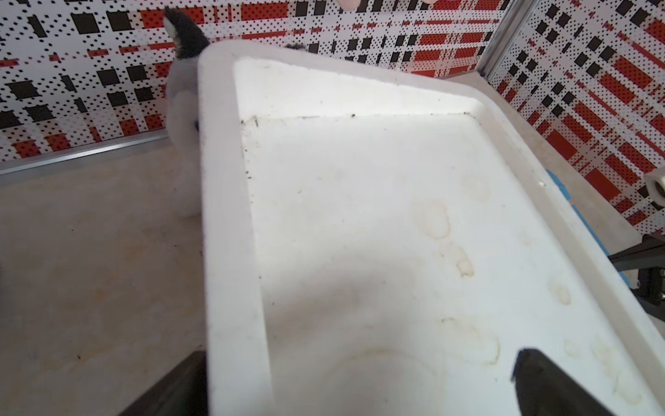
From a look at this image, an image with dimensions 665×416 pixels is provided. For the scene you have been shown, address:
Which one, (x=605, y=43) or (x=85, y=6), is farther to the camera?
(x=605, y=43)

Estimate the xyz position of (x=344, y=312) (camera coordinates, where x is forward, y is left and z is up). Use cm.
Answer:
(11.7, -0.5, -3.5)

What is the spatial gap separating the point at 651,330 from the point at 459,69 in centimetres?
70.3

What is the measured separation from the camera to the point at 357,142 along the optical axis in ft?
0.55

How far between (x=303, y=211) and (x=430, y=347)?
0.07 m

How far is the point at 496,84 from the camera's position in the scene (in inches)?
28.48

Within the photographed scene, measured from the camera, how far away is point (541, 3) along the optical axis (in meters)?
0.58

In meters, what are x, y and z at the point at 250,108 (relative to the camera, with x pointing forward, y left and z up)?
(0.150, 0.038, 0.044)

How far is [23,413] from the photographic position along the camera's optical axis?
29.0 centimetres

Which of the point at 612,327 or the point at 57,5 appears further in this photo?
the point at 57,5

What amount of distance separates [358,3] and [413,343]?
1.177ft

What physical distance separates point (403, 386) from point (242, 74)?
0.14 m

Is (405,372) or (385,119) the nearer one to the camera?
(405,372)

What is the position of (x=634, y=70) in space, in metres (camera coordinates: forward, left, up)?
(0.499, -0.539, 0.230)

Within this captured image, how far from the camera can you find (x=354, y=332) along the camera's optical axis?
114 mm

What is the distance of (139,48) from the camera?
0.39 meters

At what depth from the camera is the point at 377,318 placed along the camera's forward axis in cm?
11.9

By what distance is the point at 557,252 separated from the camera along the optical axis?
0.17 m

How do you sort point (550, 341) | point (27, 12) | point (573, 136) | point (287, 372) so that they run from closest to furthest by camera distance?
point (287, 372), point (550, 341), point (27, 12), point (573, 136)

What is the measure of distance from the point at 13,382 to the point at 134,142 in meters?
0.27

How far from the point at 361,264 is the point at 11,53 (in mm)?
433

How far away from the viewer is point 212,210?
104 millimetres

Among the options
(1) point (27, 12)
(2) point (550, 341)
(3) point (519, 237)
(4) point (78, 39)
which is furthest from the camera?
(4) point (78, 39)
